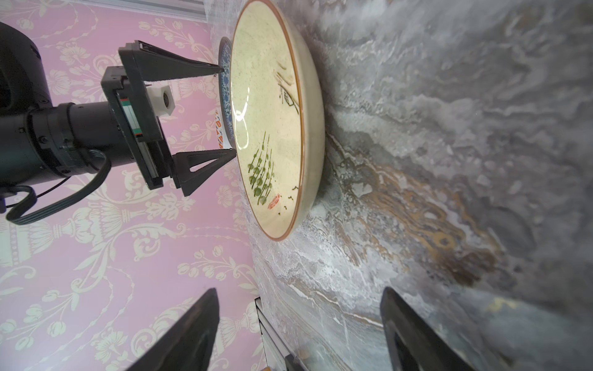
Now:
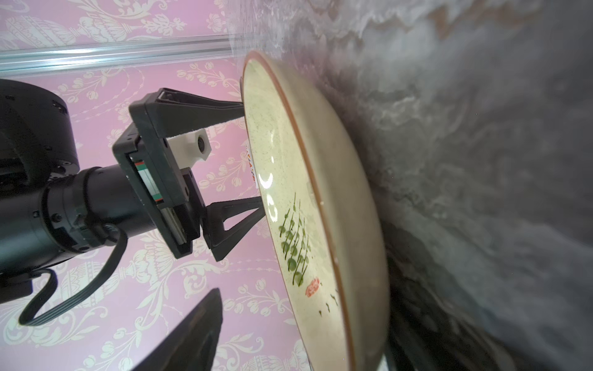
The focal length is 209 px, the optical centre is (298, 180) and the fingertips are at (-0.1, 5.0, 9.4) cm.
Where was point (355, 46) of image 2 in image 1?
[340, 9]
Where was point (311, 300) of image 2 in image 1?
[272, 210]
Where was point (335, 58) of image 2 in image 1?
[325, 18]
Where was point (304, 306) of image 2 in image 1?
[266, 215]
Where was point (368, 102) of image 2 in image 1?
[345, 47]
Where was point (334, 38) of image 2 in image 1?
[326, 3]
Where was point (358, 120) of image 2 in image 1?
[336, 62]
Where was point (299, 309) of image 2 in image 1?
[261, 218]
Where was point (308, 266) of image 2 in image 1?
[271, 190]
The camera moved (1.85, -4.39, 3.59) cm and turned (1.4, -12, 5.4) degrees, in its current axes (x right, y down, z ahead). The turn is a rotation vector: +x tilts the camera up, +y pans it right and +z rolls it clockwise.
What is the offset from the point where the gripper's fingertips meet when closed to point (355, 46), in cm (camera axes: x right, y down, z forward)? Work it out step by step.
Match in image 1: (340, 9)
Lens distortion: small, but non-square pixels can throw off triangulation
Depth ≈ 7.6 cm
Right of the camera ≈ 2.1 cm
Down from the camera ≈ -4.6 cm
Offset = (right, down, depth) − fingertips = (2.1, -4.6, 7.6) − (-0.1, 5.0, 9.4) = (2.2, -9.6, -1.8) cm
Between the fingers? no
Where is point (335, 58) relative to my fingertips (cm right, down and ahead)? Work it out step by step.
Match in image 1: (325, 18)
Lens distortion: small, but non-square pixels can throw off triangulation
Depth ≈ 9.0 cm
Right of the camera ≈ 1.6 cm
Down from the camera ≈ -4.9 cm
Offset = (right, down, depth) − fingertips = (1.6, -4.9, 9.0) − (-0.1, 5.0, 9.4) = (1.7, -9.9, -0.4) cm
Between the fingers? no
